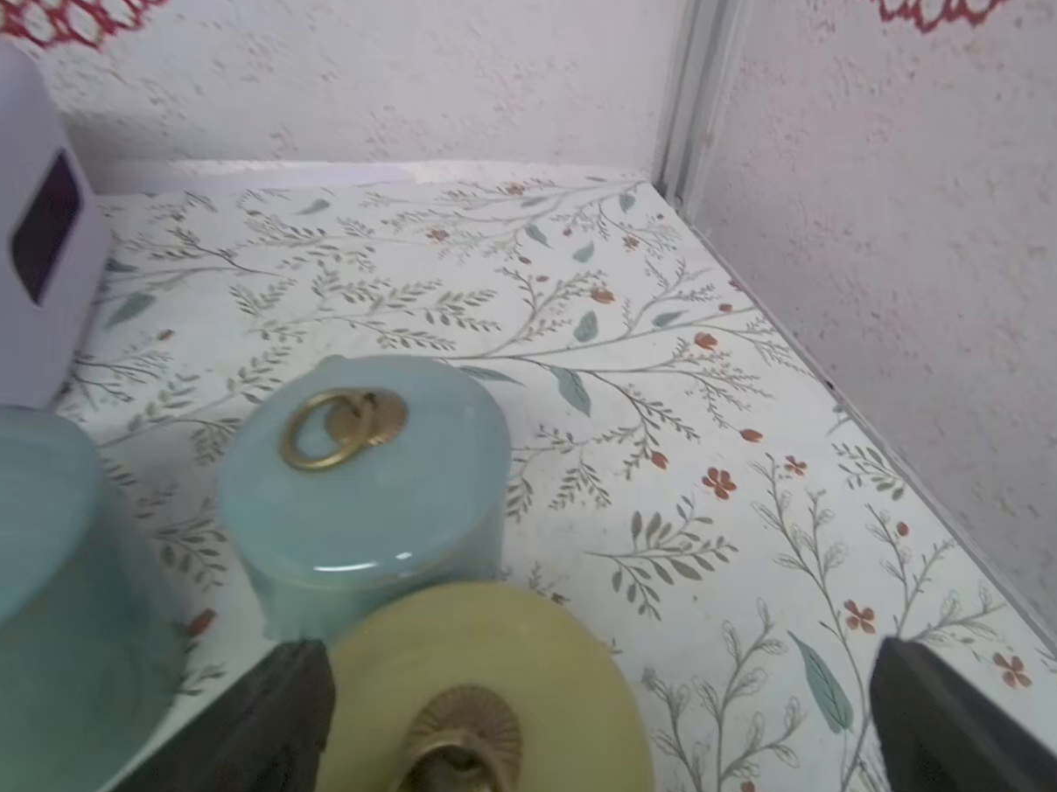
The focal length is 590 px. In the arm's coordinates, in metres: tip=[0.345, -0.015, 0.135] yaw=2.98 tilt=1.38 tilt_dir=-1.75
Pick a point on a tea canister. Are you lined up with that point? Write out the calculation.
Tea canister: pixel (365, 467)
Going straight down, the gripper lands at: (584, 767)
Offset right in the picture ≈ -0.062 m
Offset up in the picture ≈ 0.061 m
Picture right, in the arm's axes = (cos(yaw), sin(yaw)) = (cos(2.98), sin(2.98)) = (-0.987, 0.161)
Picture up, in the arm's axes = (-sin(yaw), cos(yaw)) = (-0.161, -0.987)
Move = offset right · picture right + offset up · picture up = -0.062 · (-0.987, 0.161) + 0.061 · (-0.161, -0.987) = (0.051, -0.070) m
Goal = tip + move = (0.345, -0.015) + (0.051, -0.070) = (0.396, -0.085) m
Distance to move = √(0.051² + (-0.070)²) = 0.087 m
Lined up (within 0.02 m)? 0.087 ≥ 0.02, so no
